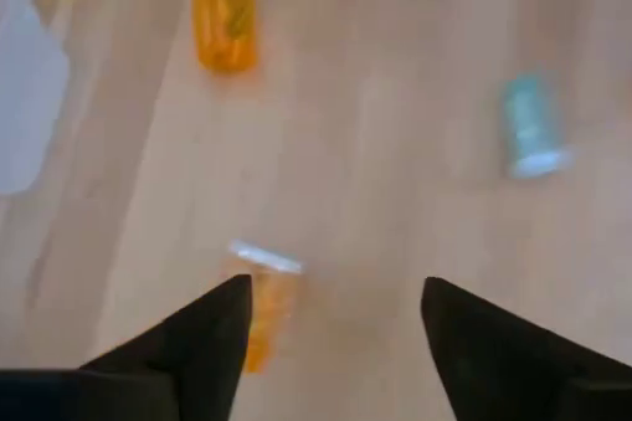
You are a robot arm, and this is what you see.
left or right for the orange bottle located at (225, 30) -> Left.
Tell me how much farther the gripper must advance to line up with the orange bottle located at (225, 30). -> 7.6 in.
